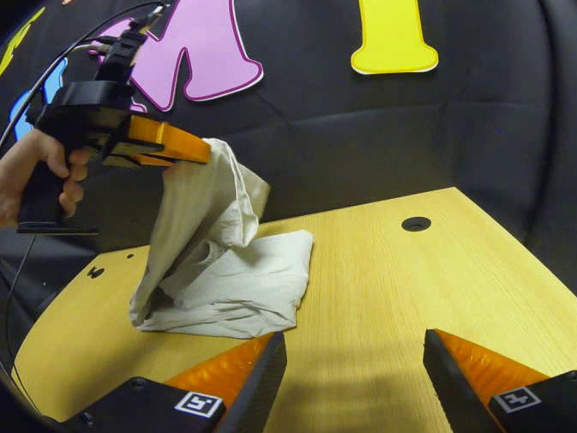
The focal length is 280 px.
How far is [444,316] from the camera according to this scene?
246mm

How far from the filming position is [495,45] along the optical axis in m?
0.298

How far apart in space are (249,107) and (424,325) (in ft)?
1.546

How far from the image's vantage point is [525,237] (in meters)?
0.462

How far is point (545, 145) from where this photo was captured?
34.4cm

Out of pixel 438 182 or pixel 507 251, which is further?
pixel 438 182

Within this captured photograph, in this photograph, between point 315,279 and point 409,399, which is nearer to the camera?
point 409,399

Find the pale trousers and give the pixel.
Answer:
[223,261]

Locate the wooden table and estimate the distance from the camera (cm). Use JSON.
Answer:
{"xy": [393, 304], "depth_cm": 29.3}

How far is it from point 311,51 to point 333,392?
540mm

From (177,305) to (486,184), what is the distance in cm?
62.7

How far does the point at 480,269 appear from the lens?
0.284 metres

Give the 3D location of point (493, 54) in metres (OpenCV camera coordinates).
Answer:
(0.350, -0.347, 0.311)

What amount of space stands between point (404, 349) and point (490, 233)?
254 millimetres

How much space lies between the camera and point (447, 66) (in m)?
0.356

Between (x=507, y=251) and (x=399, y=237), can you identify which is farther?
(x=399, y=237)

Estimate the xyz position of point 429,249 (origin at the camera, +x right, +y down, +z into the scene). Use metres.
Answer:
(0.205, 0.057, 0.361)

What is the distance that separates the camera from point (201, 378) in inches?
3.84

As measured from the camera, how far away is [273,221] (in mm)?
617
